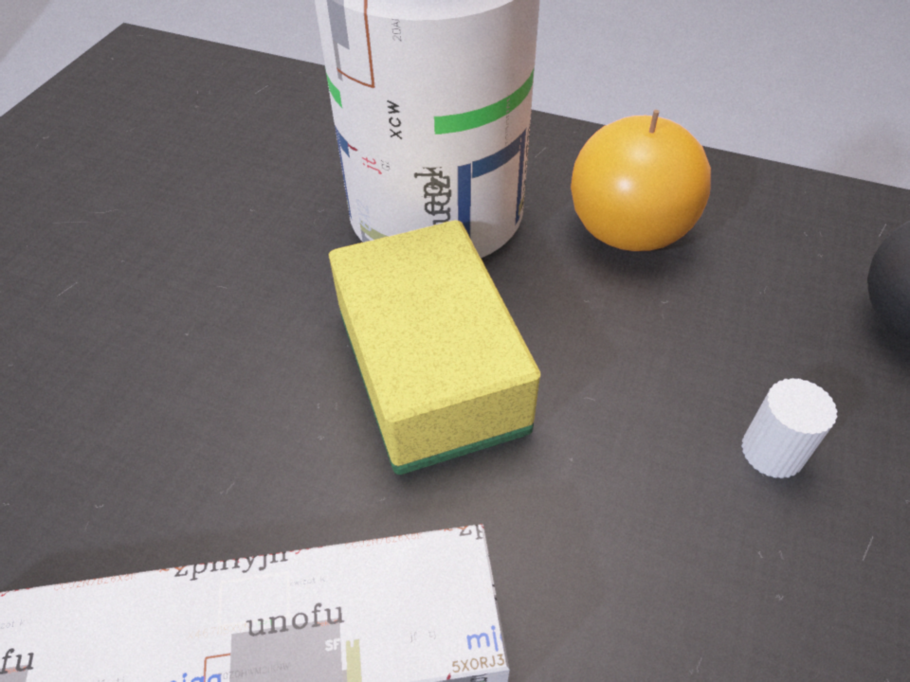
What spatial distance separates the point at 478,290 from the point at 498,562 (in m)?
0.101

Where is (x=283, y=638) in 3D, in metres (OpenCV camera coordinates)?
(-0.048, 0.083, 0.207)

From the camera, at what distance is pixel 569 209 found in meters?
0.374

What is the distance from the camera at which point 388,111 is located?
28.0cm

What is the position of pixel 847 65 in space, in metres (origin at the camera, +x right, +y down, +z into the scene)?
(0.898, -0.629, 1.690)

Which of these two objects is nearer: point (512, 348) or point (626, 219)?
point (512, 348)

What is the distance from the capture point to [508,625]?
0.245 meters

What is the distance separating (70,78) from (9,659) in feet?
1.220

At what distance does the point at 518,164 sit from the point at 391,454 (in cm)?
13.9

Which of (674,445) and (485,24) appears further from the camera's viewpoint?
(674,445)

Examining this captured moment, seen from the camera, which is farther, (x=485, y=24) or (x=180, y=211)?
(x=180, y=211)

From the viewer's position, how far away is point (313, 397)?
0.996ft

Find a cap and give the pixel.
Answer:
[789,427]

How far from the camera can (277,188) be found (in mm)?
387

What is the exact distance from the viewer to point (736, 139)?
59.95 inches

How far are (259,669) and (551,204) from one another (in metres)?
0.258

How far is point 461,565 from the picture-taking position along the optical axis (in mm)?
220

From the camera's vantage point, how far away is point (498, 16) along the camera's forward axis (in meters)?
0.257
